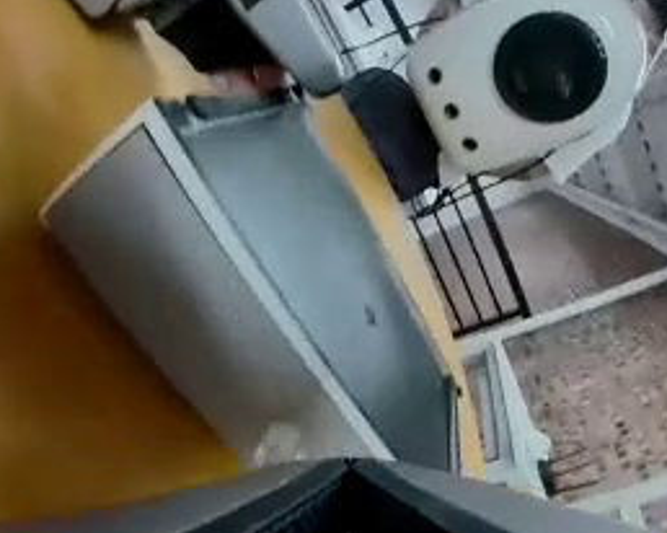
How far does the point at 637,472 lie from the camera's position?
133.3 cm

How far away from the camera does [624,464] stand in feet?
4.633

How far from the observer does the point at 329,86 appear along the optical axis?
0.193 m

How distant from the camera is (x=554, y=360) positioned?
2342 mm

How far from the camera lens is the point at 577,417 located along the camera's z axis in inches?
71.83

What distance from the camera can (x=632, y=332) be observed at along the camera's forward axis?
2.126 meters

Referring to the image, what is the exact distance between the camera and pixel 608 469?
143.6 cm
